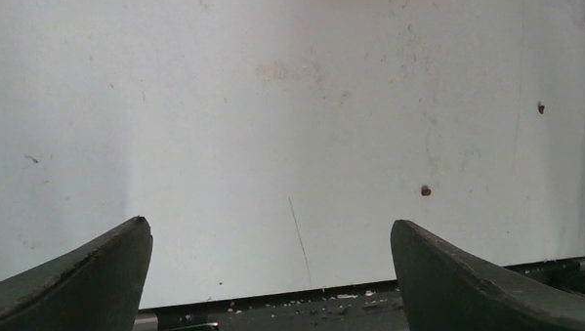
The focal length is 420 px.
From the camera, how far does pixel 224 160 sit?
29.1 centimetres

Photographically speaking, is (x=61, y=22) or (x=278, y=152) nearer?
(x=61, y=22)

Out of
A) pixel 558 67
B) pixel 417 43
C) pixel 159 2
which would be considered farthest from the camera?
pixel 558 67

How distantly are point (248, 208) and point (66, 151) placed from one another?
124 millimetres

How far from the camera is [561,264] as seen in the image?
0.491 m

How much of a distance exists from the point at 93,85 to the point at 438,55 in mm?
287

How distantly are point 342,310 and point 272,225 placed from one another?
0.323 ft

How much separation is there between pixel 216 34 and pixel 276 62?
0.048 m

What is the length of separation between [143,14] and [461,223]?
33.1 centimetres

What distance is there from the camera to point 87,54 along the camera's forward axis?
0.247 meters

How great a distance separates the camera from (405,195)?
372mm

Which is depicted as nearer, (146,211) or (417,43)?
(146,211)

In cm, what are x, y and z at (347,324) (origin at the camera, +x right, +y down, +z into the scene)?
(4.5, 13.3, 34.7)

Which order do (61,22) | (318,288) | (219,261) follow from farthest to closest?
(318,288) > (219,261) > (61,22)

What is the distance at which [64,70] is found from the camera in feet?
0.792

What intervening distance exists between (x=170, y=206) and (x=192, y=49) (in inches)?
4.14

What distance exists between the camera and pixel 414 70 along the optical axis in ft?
1.209

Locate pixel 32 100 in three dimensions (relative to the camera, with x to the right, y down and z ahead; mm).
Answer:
(-150, -38, 234)

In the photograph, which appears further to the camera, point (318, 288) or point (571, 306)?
point (318, 288)

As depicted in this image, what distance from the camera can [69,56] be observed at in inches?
9.54

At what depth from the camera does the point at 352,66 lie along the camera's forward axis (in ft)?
1.107

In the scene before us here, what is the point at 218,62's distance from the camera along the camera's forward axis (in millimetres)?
285

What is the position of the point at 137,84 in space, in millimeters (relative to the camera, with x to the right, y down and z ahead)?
(-98, -51, 261)
